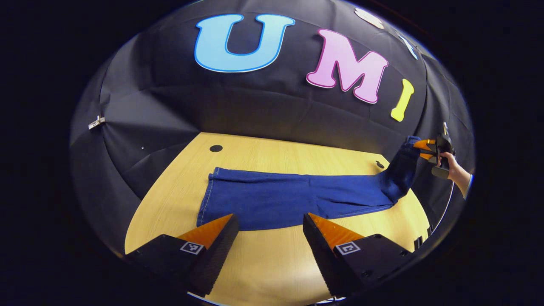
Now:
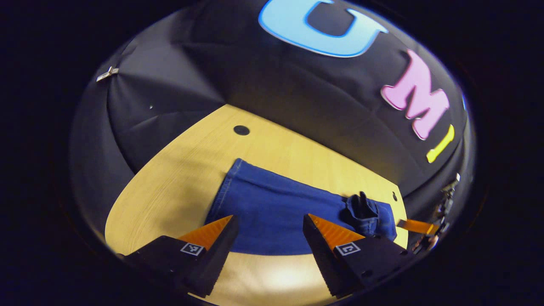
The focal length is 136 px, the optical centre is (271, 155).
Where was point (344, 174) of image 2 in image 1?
[311, 158]
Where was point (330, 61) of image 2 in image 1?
[257, 74]
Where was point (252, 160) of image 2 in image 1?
[227, 166]
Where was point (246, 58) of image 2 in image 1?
[200, 93]
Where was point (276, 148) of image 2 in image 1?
[245, 154]
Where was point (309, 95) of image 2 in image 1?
[254, 106]
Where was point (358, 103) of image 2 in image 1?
[294, 97]
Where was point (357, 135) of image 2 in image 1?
[308, 122]
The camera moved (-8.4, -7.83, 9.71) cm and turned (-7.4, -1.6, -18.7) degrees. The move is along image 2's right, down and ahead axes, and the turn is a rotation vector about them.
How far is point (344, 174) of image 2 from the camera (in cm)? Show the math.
Same point in image 1: (311, 158)
Lens distortion: too large to triangulate
Estimated depth ~ 44.2 cm
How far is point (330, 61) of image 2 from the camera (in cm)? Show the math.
Same point in image 1: (257, 74)
Lens distortion: too large to triangulate
Estimated depth ~ 25.6 cm
